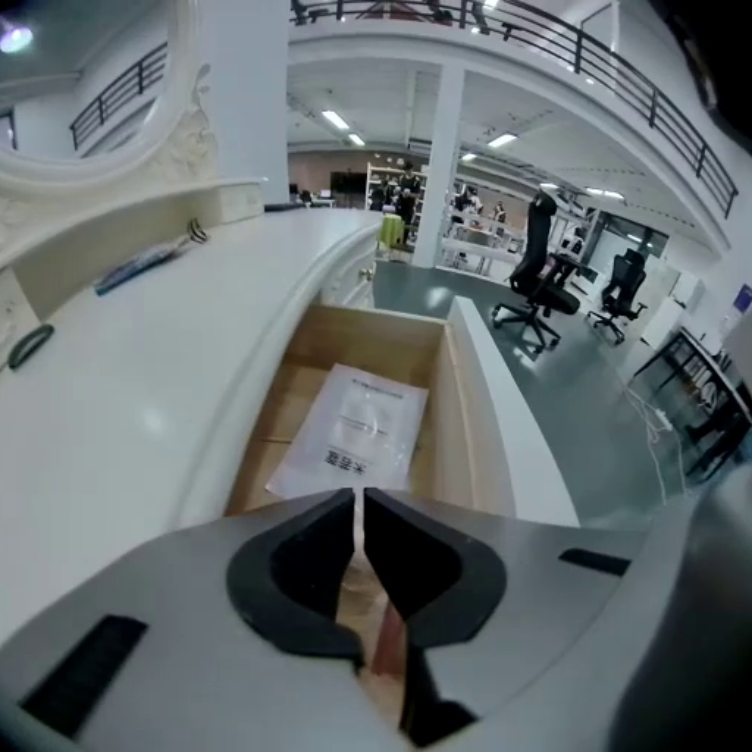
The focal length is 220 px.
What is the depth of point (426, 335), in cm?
22.9
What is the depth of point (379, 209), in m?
2.523
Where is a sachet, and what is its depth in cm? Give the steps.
Location: (356, 431)
Edges: (300, 429), (411, 457)
Apparent span = sqrt((411 - 300)^2 + (457 - 429)^2) = 114 px
True span: about 10.8 cm
Depth = focal length * true span / apparent span = 220 * 10.8 / 114 = 20.8 cm
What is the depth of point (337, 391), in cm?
24.3
